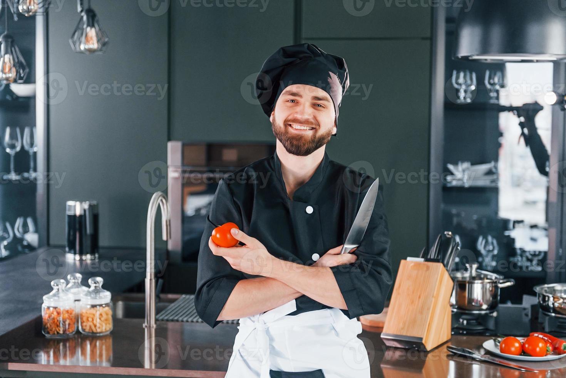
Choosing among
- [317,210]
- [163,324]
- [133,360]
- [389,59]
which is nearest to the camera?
[317,210]

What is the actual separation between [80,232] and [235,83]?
0.99 meters

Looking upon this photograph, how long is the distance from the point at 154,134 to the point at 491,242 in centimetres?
174

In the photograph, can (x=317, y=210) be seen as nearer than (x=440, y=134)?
Yes

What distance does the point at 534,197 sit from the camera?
2885 mm

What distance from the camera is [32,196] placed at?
304cm

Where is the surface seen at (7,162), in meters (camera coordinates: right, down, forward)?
(-1.45, -0.14, 3.10)

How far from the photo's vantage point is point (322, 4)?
2797mm

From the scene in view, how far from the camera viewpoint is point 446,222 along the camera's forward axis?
114 inches

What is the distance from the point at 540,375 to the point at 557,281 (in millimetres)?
1655

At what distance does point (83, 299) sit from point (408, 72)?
1.86m

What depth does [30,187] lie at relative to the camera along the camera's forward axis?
3025 millimetres

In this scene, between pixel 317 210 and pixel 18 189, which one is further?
pixel 18 189

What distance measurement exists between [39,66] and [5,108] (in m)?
0.32

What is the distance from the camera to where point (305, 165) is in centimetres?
122

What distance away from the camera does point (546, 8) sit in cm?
138

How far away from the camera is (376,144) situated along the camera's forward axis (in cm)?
283

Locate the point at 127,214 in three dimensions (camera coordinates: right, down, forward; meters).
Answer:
(-0.77, 0.13, 2.90)

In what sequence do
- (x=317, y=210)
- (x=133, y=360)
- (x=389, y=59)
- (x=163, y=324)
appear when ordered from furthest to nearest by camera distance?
(x=389, y=59) → (x=163, y=324) → (x=133, y=360) → (x=317, y=210)

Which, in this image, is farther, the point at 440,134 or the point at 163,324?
the point at 440,134

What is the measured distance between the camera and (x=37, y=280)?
2.11 m

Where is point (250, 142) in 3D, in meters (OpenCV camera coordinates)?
(-0.16, -0.22, 2.85)

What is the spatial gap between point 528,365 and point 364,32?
5.94 feet
